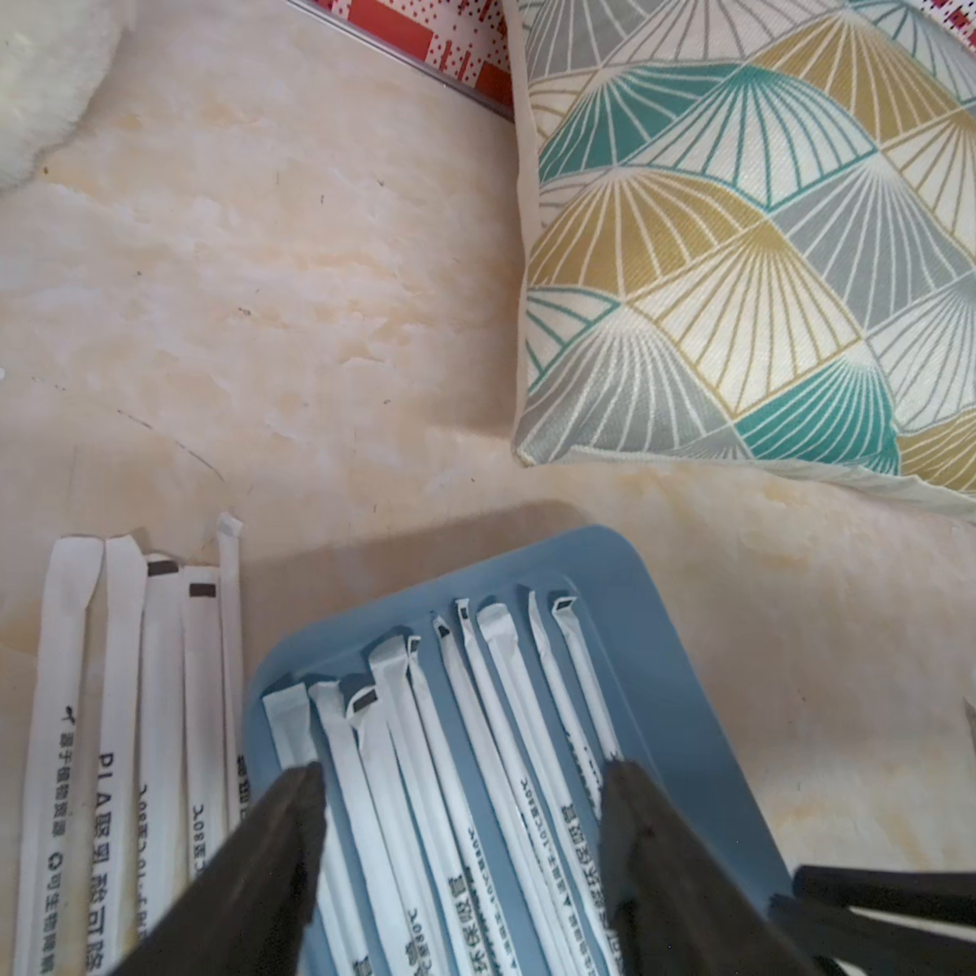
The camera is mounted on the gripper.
Relative to my fingers, the pillow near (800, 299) is on my right.
Measured from the camera, the pillow is 23.2 centimetres away.
